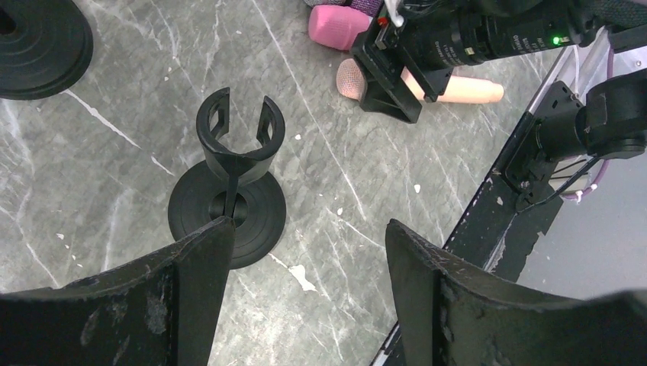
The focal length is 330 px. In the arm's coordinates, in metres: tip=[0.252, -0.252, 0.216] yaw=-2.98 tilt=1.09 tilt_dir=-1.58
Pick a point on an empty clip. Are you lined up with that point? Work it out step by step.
Empty clip: pixel (241, 133)
Going straight down, the gripper lands at: (257, 233)
Error right in the picture ≈ -0.021 m
Error up in the picture ≈ 0.104 m
Picture right, in the arm's axes = (cos(yaw), sin(yaw)) = (cos(-2.98), sin(-2.98)) = (-0.987, -0.161)
Picture up, in the arm's axes = (-sin(yaw), cos(yaw)) = (0.161, -0.987)
Move = error right * picture right + error up * picture up = -0.021 * (-0.987, -0.161) + 0.104 * (0.161, -0.987) = (0.037, -0.099) m
New position = tip + move = (0.252, -0.252) + (0.037, -0.099) = (0.289, -0.351) m
Length of the move = sqrt(0.037^2 + (-0.099)^2) = 0.106 m
Lined up (within 0.02 m)? 0.106 >= 0.02, so no
